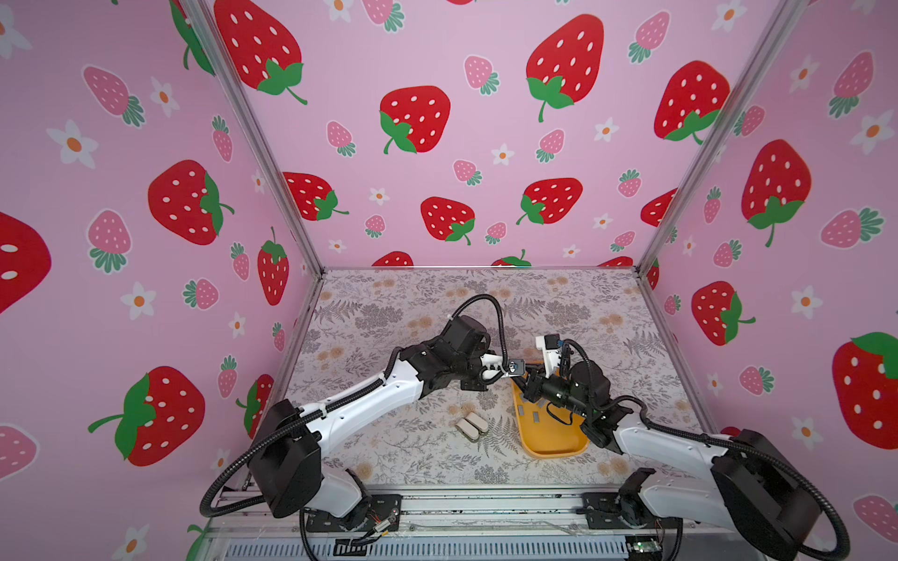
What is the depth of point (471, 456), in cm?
83.6
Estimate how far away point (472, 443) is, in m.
0.85
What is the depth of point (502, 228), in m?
1.15
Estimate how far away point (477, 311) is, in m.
1.12
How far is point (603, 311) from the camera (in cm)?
112.4
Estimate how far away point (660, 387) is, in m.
0.95
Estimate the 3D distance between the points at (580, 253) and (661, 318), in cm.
35.1
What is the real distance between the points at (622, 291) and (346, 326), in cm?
93.3
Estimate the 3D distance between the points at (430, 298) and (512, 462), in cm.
56.3
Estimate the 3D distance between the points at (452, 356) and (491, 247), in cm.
67.3
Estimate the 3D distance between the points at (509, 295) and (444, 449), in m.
0.54
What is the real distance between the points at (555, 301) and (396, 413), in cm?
61.9
